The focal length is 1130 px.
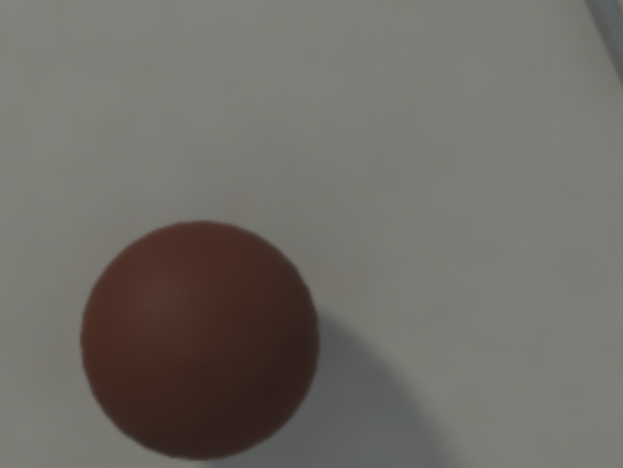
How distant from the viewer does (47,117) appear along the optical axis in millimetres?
204

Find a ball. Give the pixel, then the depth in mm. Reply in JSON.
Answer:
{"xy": [199, 340], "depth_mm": 169}

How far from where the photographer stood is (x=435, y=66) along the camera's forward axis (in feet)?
0.673

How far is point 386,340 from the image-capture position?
0.688 feet

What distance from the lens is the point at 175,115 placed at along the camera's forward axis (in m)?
0.205

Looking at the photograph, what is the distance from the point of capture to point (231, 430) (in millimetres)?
174
